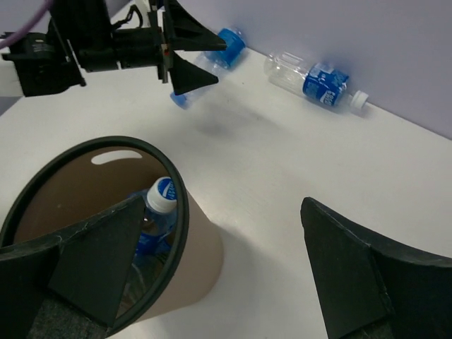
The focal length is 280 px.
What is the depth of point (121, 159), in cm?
32.8
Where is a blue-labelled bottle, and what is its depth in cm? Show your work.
Pixel: (318, 81)
Edge pixels: (310, 97), (322, 63)
Apparent span = sqrt((322 - 310)**2 + (97 - 63)**2) = 36 px
True span ~ 6.5 cm
Depth = focal length * true span / apparent span = 280 * 6.5 / 36 = 50.6 cm
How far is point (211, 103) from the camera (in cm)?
60.7
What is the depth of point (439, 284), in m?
0.050
